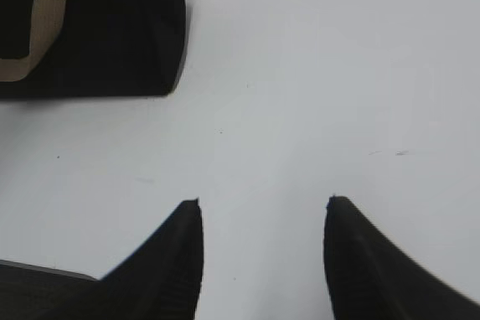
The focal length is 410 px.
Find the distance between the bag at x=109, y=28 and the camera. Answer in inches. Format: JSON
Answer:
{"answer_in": 14.1}
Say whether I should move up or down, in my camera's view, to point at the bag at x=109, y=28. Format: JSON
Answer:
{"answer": "up"}
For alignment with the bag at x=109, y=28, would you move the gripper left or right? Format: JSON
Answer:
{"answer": "left"}
